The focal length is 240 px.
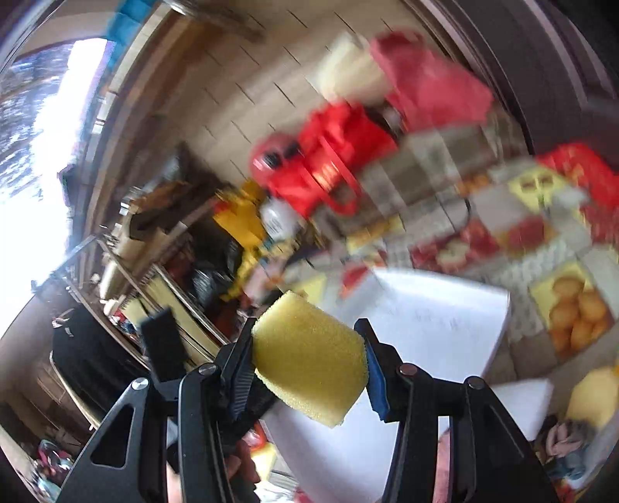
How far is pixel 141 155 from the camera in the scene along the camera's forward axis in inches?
40.42

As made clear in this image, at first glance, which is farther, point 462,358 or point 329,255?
point 329,255

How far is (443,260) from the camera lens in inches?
12.87

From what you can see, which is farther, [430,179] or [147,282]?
[147,282]

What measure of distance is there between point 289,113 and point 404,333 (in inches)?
34.17

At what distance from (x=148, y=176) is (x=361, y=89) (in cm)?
122.2

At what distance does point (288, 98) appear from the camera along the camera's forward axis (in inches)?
29.93

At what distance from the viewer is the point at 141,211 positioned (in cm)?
67.1

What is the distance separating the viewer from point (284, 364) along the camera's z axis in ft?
0.307

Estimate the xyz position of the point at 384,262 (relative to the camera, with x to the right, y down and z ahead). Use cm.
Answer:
(14.4, 0.3, 42.9)

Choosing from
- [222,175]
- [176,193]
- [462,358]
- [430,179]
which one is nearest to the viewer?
[462,358]

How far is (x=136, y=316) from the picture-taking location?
3.727 ft

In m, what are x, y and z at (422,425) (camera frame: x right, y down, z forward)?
(0.031, 0.044, 0.047)

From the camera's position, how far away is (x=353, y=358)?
0.308 ft

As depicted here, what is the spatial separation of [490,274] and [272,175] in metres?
0.618

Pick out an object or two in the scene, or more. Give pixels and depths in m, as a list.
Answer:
- yellow sponge (310,368): 0.091 m

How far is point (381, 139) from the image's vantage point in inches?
21.52

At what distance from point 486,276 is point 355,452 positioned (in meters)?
0.265
